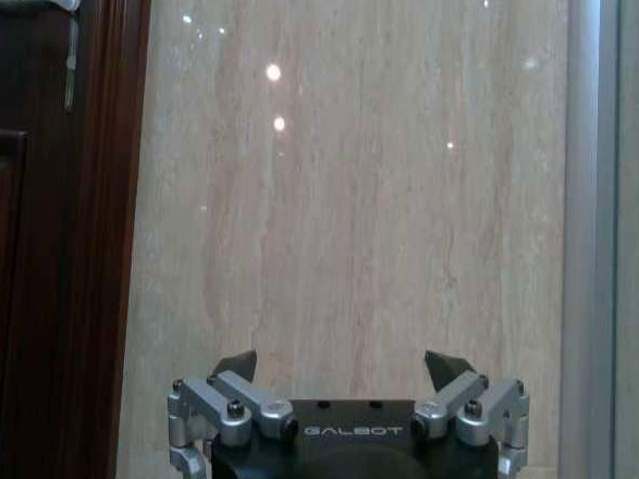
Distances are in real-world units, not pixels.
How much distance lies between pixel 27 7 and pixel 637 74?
760 millimetres

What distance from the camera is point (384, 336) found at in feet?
1.353

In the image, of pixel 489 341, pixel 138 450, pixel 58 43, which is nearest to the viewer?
pixel 138 450

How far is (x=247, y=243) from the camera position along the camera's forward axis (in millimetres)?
401

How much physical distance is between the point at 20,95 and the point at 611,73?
2.509 feet

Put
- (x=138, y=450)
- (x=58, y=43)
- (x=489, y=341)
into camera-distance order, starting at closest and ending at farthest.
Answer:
(x=138, y=450), (x=489, y=341), (x=58, y=43)

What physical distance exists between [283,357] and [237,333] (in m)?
0.056

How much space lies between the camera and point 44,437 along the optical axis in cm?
46.5

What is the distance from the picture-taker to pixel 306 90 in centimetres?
41.7

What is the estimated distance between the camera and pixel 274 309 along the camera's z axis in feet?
1.315

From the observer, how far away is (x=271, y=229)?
1.328 ft

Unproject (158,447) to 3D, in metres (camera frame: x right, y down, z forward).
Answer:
(-0.177, 0.171, 0.381)

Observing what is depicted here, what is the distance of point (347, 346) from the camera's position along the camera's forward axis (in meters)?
0.407

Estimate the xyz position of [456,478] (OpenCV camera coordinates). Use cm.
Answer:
(4.5, 5.9, 11.4)

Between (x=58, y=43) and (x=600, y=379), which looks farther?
(x=58, y=43)

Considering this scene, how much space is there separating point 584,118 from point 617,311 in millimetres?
180

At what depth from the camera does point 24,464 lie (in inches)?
18.18

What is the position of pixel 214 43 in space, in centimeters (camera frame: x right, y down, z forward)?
(-12.1, -17.1, 40.8)

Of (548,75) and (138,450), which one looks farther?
(548,75)

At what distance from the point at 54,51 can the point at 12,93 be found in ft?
0.229

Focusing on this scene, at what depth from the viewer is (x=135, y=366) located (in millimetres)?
383

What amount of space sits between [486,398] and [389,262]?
281 millimetres

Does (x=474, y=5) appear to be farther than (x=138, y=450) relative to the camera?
Yes
